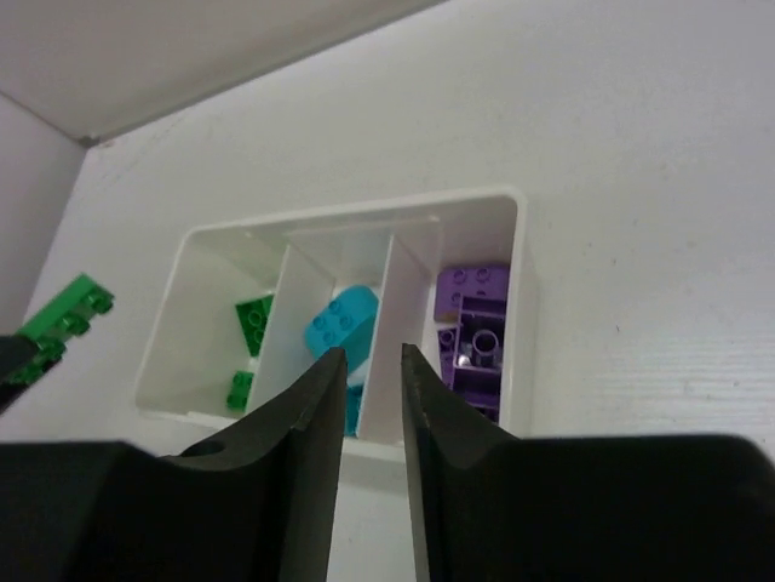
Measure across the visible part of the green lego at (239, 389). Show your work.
Actual size ~ 3.1 cm
Opposite edges: (234, 410), (244, 371)
Size in the image = sqrt((244 - 234)**2 + (410 - 371)**2) = 40 px
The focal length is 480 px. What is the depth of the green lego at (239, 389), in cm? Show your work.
Distance = focal length * actual size / size in the image = 480 * 3.1 / 40 = 37.2 cm
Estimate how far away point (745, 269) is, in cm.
26.4
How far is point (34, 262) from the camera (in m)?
0.714
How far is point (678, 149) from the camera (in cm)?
30.5
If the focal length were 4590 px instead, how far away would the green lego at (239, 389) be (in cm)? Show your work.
Distance = focal length * actual size / size in the image = 4590 * 3.1 / 40 = 355.7 cm
